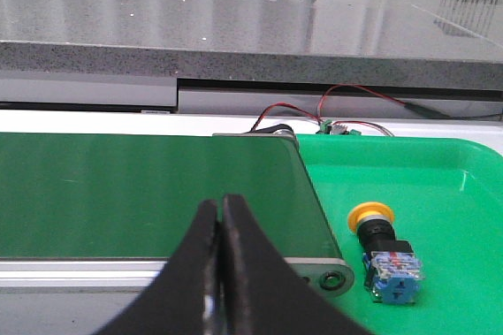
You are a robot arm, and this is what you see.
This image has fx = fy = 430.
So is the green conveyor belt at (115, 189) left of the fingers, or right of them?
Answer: left
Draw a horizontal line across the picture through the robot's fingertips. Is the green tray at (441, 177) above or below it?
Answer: above
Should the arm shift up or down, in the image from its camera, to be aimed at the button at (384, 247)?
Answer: down
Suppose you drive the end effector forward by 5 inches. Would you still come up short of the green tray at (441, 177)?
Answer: yep
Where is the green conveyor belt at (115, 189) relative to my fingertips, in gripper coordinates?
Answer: 3.1 inches left, then 3.6 inches down, then 6.9 inches forward
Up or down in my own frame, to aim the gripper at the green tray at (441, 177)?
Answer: down
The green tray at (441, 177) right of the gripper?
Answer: yep
